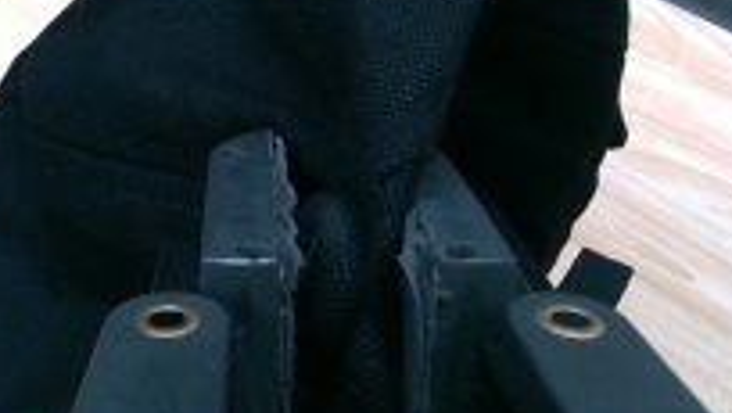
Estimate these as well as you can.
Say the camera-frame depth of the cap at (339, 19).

approximately 10.0 cm

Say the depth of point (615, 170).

approximately 45.3 cm

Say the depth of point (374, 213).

approximately 9.0 cm

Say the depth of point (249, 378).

approximately 8.0 cm

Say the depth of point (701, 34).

approximately 51.7 cm

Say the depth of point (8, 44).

approximately 45.2 cm

